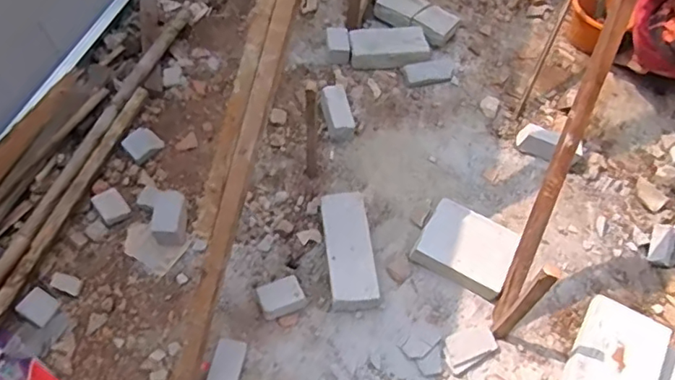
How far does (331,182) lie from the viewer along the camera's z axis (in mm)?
1723

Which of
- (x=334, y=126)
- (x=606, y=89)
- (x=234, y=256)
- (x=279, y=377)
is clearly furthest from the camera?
(x=606, y=89)

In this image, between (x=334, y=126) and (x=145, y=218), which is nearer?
(x=145, y=218)

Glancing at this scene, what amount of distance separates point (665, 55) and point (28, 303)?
206.3cm

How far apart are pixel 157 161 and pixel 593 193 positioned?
139.1 cm

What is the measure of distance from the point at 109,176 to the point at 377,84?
0.918 meters

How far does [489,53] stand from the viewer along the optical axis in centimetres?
200.8

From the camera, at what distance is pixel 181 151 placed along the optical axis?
1.741 meters

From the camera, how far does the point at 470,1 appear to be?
2122mm

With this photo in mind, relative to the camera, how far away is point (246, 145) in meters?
1.189

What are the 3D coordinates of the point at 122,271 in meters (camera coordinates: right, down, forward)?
(-0.597, 0.226, 1.542)

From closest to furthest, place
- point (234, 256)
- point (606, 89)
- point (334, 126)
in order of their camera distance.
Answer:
1. point (234, 256)
2. point (334, 126)
3. point (606, 89)

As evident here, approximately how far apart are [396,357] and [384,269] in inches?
10.02

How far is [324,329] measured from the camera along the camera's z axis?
148.8cm

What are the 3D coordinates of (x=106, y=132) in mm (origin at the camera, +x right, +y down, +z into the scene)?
(-697, -173, 1676)

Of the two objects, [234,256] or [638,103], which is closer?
[234,256]

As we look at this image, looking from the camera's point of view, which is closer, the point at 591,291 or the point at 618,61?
the point at 591,291

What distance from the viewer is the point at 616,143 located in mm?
1938

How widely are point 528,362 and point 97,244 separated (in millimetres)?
1231

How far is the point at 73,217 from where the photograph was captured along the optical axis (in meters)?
1.591

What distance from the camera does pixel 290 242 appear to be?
161.7 cm

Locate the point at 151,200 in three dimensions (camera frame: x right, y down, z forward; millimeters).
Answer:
(-534, 30, 1595)

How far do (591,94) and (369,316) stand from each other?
0.794 m
